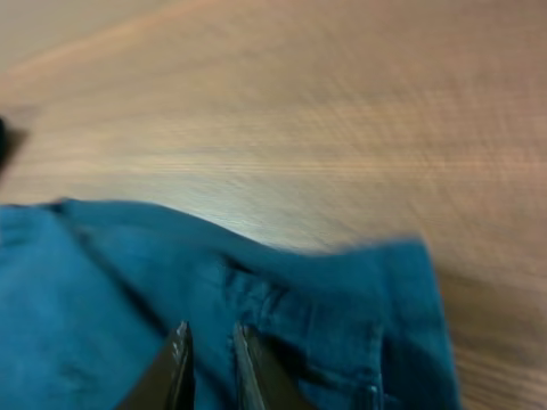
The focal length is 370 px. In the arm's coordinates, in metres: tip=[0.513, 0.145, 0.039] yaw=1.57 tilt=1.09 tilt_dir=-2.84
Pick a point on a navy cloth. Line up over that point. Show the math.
Navy cloth: pixel (100, 271)
Going straight down, the gripper lands at: (287, 367)
Error right in the image ~ -0.099 m
Error up in the image ~ 0.054 m
Image right, in the arm's axes = (cos(yaw), sin(yaw)) = (cos(1.57), sin(1.57)) = (0.001, 1.000)
Image up, in the arm's axes = (-sin(yaw), cos(yaw)) = (-1.000, 0.001)
Move = error right * image right + error up * image up = -0.099 * (0.001, 1.000) + 0.054 * (-1.000, 0.001) = (-0.054, -0.099) m
Goal = tip + move = (0.513, 0.145) + (-0.054, -0.099) = (0.459, 0.046) m
Length of the move = sqrt((-0.054)**2 + (-0.099)**2) = 0.113 m
Lined up before moving (within 0.02 m)? 0.113 >= 0.02, so no
